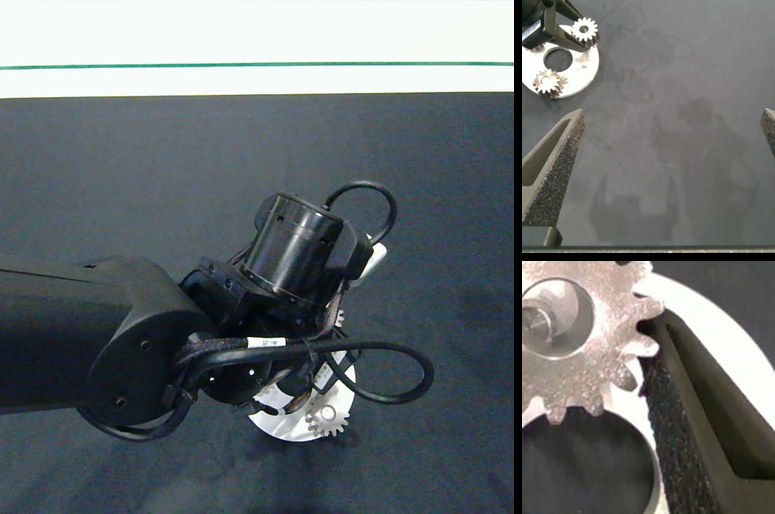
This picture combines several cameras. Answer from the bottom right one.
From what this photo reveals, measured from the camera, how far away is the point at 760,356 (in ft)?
0.59

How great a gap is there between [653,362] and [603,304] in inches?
0.62

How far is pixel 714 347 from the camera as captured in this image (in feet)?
0.57

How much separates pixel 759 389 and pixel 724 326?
22mm

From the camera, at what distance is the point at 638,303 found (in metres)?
0.11

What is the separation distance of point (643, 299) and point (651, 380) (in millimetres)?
17

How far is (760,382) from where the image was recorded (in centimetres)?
18.0

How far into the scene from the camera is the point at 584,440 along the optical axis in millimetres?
176

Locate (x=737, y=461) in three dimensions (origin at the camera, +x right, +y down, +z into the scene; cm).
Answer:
(1.4, 1.2, 9.6)

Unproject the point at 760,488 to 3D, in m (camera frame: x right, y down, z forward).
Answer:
(0.015, 0.014, 0.084)

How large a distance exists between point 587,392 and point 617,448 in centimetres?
7.3

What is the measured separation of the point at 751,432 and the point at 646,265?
3.6cm

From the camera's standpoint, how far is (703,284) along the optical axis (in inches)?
7.03

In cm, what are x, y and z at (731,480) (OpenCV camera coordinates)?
(1.1, 1.3, 8.4)

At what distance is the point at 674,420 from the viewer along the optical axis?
0.331 ft

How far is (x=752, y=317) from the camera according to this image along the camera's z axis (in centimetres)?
18.5

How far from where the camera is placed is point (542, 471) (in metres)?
0.17
